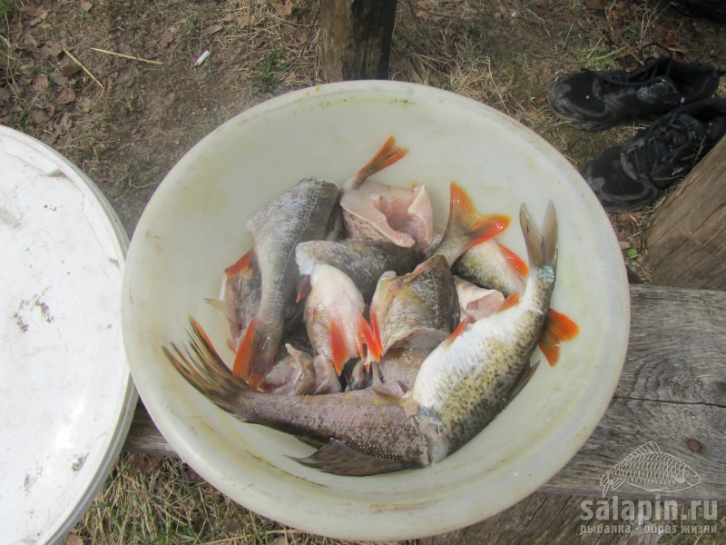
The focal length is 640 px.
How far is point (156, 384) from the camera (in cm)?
42.3
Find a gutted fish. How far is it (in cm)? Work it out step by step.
Pixel: (485, 354)
Opposite edges: (429, 449), (554, 213)
Span in pixels = √((554 − 429)² + (449 − 213)²) = 267 px
True span ≈ 20.0 cm
Depth = focal length × true span / span in pixels = 640 × 20.0 / 267 = 47.9 cm
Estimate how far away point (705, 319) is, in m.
0.604
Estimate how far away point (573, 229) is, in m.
0.486
